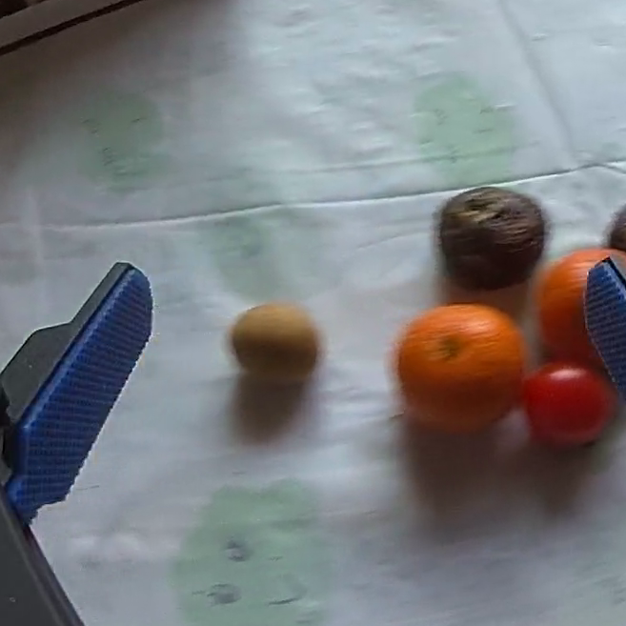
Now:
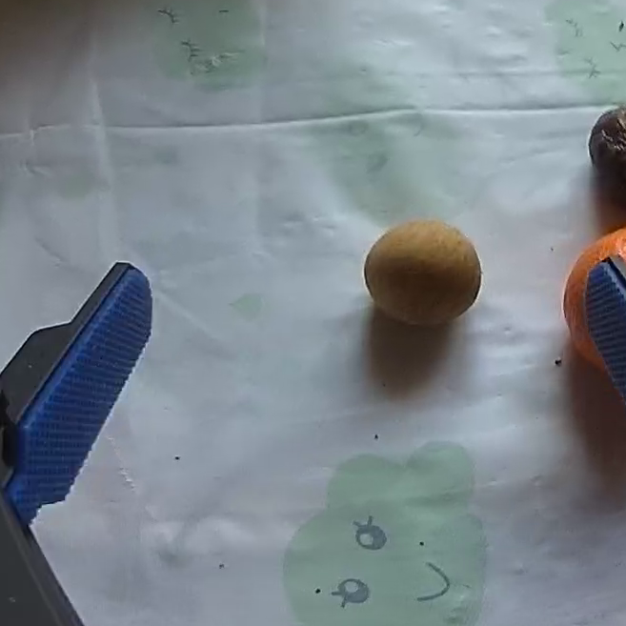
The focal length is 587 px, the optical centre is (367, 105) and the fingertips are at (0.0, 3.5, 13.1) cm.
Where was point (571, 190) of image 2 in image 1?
[421, 268]
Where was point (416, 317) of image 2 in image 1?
[273, 379]
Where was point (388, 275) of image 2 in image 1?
[243, 348]
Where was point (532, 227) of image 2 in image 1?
[381, 303]
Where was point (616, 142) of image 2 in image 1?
[449, 228]
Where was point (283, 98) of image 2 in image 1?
[179, 197]
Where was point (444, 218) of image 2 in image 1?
[300, 299]
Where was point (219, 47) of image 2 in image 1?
[131, 153]
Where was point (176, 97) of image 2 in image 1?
[96, 198]
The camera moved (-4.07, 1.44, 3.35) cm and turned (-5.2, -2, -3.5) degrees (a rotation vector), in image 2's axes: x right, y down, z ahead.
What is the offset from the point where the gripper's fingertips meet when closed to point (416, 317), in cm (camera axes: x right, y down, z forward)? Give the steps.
In image 1: (273, 379)
Lens distortion: too large to triangulate
Estimated depth ≈ 13.6 cm
Right of the camera ≈ 1.2 cm
Down from the camera ≈ 5.2 cm
Offset = (right, down, depth) - fingertips = (1.2, 5.2, 13.6) - (0.0, 3.5, 13.1) = (1.2, 1.7, 0.5) cm
Is that point where the fingertips would close? maybe
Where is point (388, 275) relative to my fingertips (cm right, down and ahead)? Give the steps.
In image 1: (243, 348)
Lens distortion: too large to triangulate
Estimated depth ≈ 13.5 cm
Right of the camera = (x - centre x) × depth / focal length = (388 - 367) × 13.5 / 587 = 0.5 cm
Down from the camera = (y - centre y) × depth / focal length = (275 - 105) × 13.5 / 587 = 3.9 cm
Offset = (right, down, depth) - fingertips = (0.5, 3.9, 13.5) - (0.0, 3.5, 13.1) = (0.5, 0.4, 0.4) cm
Is that point where the fingertips would close? yes
